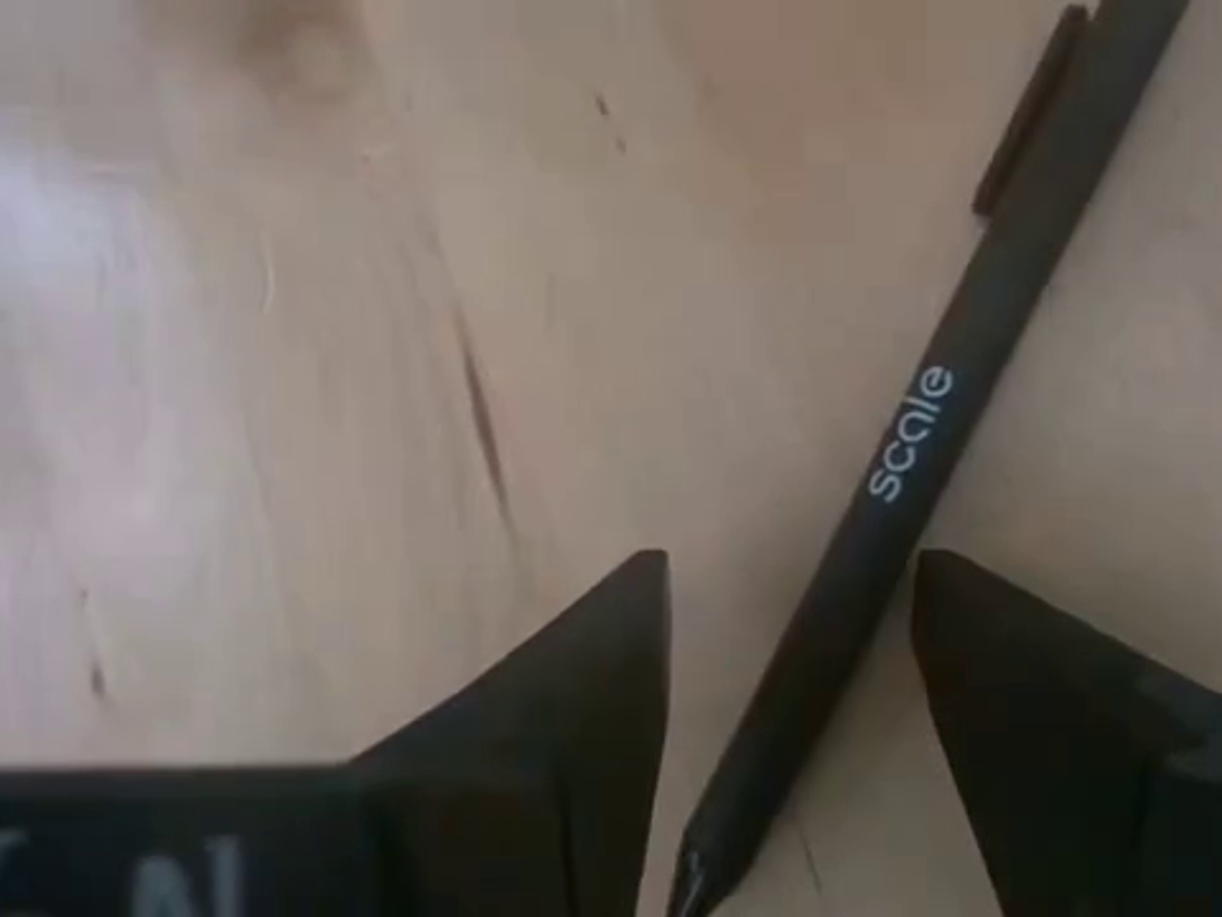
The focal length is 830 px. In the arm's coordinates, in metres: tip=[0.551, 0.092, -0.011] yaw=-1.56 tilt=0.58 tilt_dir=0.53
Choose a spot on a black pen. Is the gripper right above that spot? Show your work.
Black pen: at (927, 421)
Spot straight below the gripper: (803, 595)
Gap right in the image ≈ 0.018 m
Gap up in the image ≈ 0.021 m
Image right, in the arm's axes = (cos(yaw), sin(yaw)) = (cos(-1.56), sin(-1.56)) = (0.011, -1.000)
Image up, in the arm's axes = (-sin(yaw), cos(yaw)) = (1.000, 0.011)
Move = gap right · image right + gap up · image up = 0.018 · (0.011, -1.000) + 0.021 · (1.000, 0.011) = (0.021, -0.018) m
New position = tip + move = (0.551, 0.092) + (0.021, -0.018) = (0.572, 0.074) m
Length of the move = √(0.021² + (-0.018)²) = 0.028 m
Lined up (within 0.02 m)? 0.028 ≥ 0.02, so no
